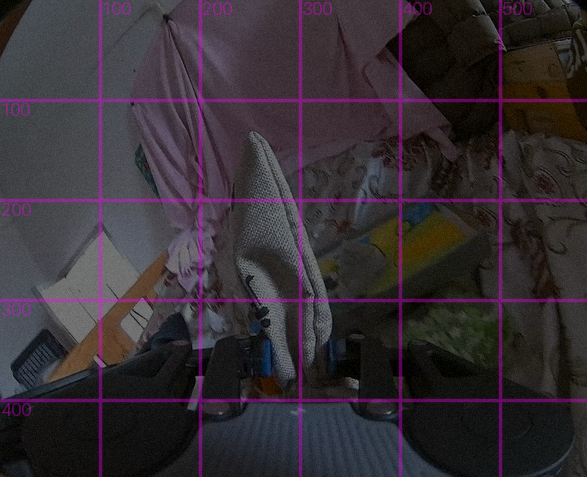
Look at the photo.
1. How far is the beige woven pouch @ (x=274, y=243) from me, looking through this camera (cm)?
11.0
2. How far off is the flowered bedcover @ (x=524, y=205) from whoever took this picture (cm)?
31.2
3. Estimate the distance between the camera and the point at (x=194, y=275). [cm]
81.3
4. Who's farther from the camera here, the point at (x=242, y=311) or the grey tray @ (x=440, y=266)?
point at (x=242, y=311)
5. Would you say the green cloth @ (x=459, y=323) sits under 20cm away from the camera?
no
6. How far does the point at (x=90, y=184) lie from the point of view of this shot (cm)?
135.8
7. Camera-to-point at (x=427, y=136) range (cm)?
63.4
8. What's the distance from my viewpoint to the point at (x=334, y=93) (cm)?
92.9
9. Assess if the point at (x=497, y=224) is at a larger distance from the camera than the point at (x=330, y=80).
no
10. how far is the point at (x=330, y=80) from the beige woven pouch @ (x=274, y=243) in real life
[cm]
100.5
